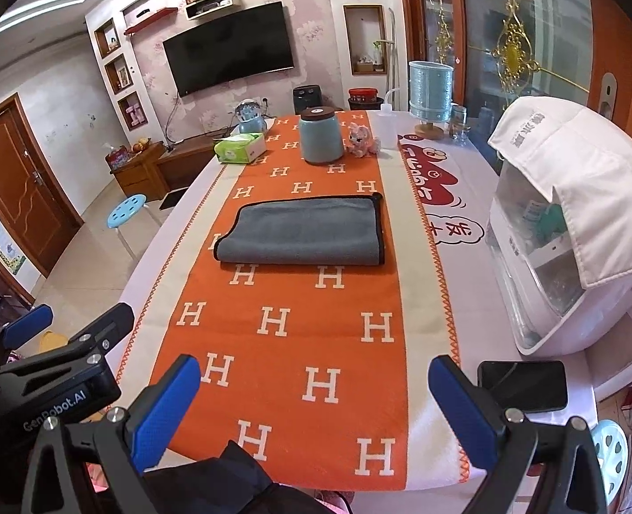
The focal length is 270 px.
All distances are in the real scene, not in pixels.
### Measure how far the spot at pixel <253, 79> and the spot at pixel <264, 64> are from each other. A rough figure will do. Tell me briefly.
Roughly 20 cm.

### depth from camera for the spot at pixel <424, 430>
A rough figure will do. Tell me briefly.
25 cm or so.

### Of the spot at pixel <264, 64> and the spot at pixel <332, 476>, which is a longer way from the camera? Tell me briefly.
It's the spot at pixel <264, 64>.

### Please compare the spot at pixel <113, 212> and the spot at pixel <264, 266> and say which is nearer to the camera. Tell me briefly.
The spot at pixel <264, 266> is closer to the camera.

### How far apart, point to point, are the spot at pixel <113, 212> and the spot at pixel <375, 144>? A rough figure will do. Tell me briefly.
Roughly 163 cm in a straight line.

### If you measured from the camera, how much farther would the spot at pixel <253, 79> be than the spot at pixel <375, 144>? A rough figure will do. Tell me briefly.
That's about 129 cm.

